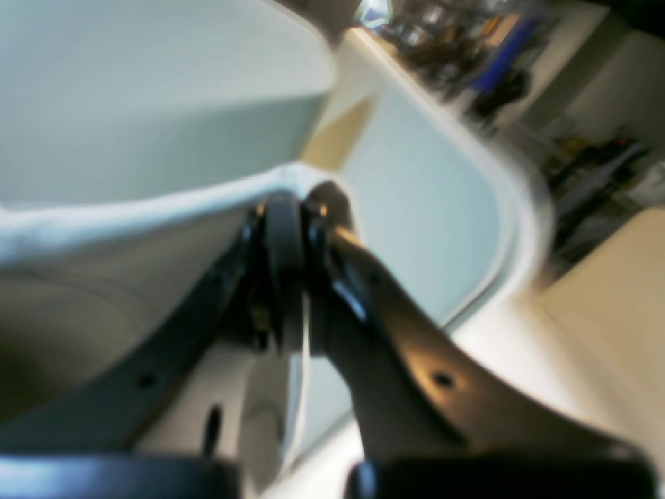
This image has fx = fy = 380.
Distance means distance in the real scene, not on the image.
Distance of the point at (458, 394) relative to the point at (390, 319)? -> 18 millimetres
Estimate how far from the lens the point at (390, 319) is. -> 71 millimetres
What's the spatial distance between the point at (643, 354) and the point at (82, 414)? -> 1082 millimetres
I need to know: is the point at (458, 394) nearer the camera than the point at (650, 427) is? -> yes
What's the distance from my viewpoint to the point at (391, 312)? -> 73 millimetres
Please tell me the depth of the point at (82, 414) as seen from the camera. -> 48 millimetres
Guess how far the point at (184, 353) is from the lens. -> 62 millimetres
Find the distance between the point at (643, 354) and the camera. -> 857 millimetres
